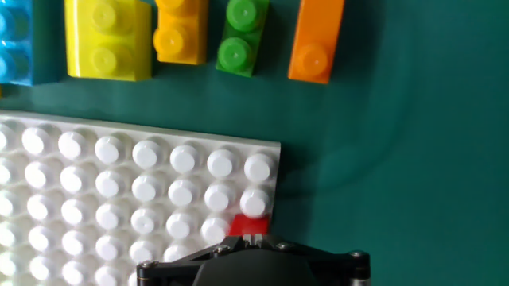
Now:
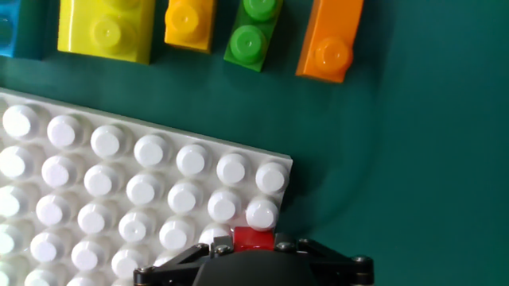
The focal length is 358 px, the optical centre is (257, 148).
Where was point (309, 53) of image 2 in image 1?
[293, 59]
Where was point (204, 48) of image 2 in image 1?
[194, 62]
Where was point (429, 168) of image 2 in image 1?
[429, 158]
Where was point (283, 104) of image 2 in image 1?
[277, 106]
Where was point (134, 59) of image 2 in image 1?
[133, 78]
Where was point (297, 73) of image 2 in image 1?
[288, 75]
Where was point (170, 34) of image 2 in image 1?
[161, 54]
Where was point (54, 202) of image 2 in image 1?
[75, 205]
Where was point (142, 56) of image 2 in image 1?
[141, 73]
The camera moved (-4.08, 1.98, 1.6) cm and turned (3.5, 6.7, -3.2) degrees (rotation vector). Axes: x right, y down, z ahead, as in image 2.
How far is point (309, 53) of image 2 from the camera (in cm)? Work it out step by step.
Match in image 1: (293, 59)
Lens distortion: small
Corrected for the turn = (293, 59) rotated by (-3.5, -6.7, 3.2) degrees = (255, 83)
Parallax in x = 255 - 309 = -54 px
Pixels from centre = 255 - 257 = -2 px
Depth = (focal length * move right - pixels from centre * move ahead) / parallax = (358 * (-4.08) - (-2) * 1.6) / (-54) = (-1460.64 - (-3.2)) / (-54) = -1457.44 / (-54) = 27.0 cm
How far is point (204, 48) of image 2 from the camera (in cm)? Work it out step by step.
Match in image 1: (194, 62)
Lens distortion: small
Corrected for the turn = (194, 62) rotated by (-3.5, -6.7, 3.2) degrees = (155, 78)
Parallax in x = 155 - 204 = -49 px
Pixels from centre = 155 - 257 = -102 px
Depth = (focal length * move right - pixels from centre * move ahead) / parallax = (358 * (-4.08) - (-102) * 1.6) / (-49) = (-1460.64 - (-163.2)) / (-49) = -1297.44 / (-49) = 26.5 cm
